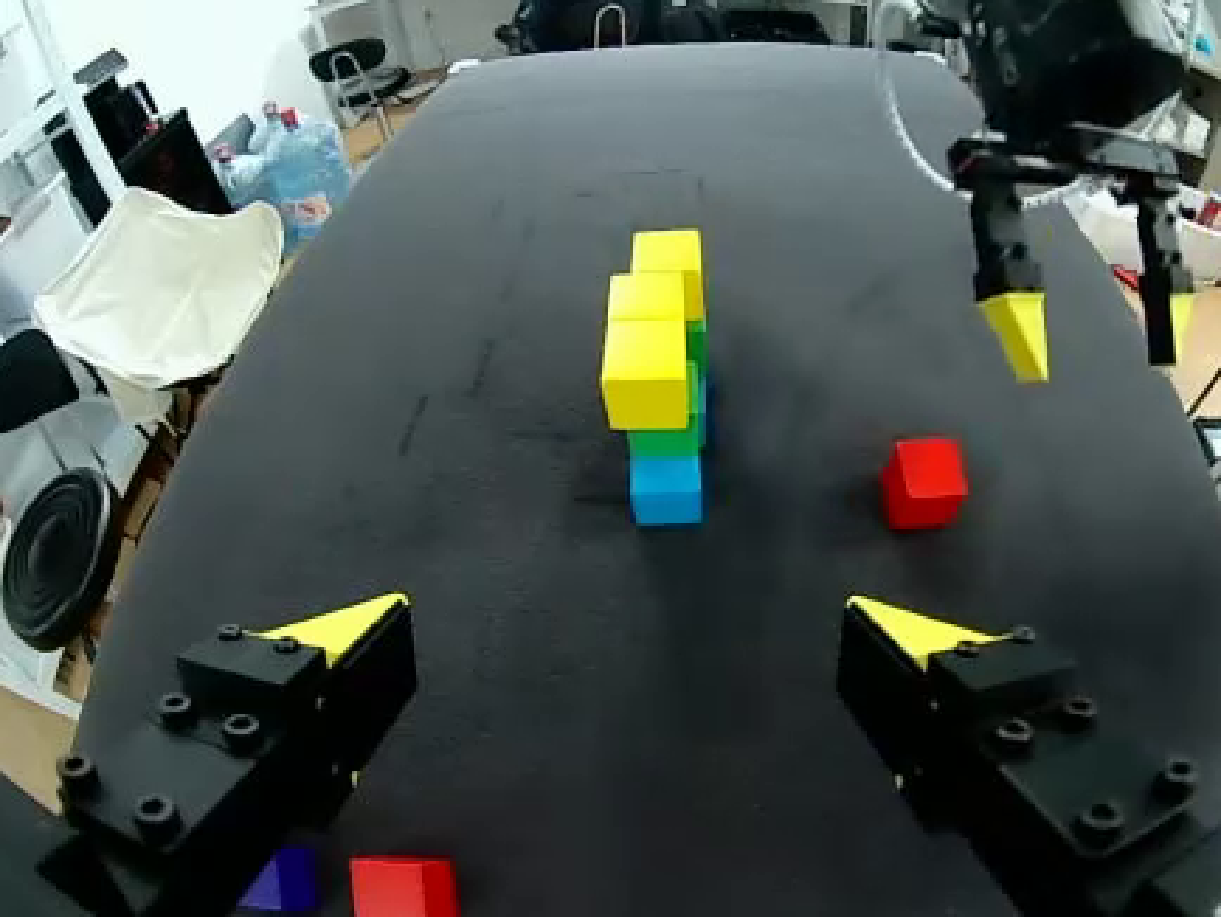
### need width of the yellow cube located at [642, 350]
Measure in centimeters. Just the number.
3.2

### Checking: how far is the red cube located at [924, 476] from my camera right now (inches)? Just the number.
9.3

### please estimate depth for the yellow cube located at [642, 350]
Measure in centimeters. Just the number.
22.2

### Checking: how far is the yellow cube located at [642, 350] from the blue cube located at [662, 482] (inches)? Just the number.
2.5

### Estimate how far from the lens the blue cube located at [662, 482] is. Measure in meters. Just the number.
0.251

